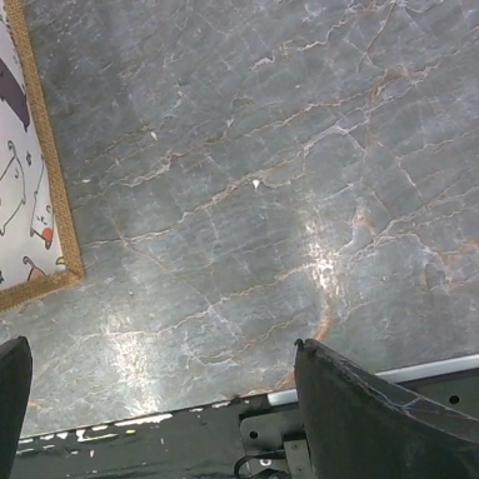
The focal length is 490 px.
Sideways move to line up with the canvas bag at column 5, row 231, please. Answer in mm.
That's 95mm to the left.
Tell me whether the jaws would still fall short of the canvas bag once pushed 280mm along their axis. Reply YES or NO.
NO
